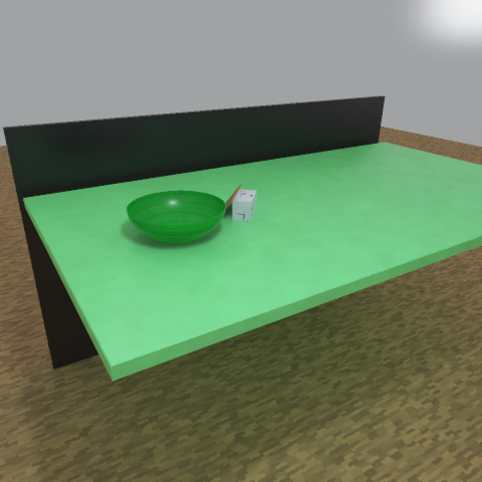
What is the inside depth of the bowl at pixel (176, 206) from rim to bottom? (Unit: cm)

7.0

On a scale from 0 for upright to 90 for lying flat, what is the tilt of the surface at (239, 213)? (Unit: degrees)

0

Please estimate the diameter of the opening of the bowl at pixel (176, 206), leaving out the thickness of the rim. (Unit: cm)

22.1

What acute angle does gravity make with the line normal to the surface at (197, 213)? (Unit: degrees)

42

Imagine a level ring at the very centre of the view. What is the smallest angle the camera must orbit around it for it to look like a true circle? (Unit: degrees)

65

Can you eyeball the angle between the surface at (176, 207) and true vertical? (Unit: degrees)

42

